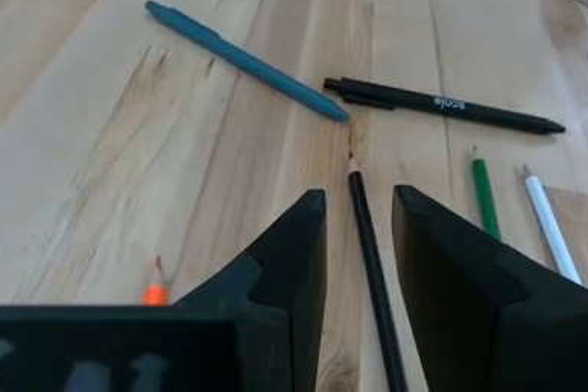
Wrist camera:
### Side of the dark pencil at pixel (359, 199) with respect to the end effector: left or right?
right

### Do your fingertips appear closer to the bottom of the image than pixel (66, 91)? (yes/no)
yes

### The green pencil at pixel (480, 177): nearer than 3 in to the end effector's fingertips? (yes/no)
no

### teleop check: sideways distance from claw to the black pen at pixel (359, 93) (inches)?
right: 0.6

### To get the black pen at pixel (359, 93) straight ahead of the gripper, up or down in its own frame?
down

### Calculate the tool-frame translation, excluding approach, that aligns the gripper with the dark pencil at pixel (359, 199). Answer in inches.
right: 0.5 / down: 2.3

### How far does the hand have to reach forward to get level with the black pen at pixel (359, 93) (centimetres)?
17.3

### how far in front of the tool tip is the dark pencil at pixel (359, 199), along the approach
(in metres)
0.109

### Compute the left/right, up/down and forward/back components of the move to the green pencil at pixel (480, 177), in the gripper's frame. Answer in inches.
right: 3.0 / down: 2.3 / forward: 5.2

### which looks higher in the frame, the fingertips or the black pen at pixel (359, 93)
the black pen at pixel (359, 93)

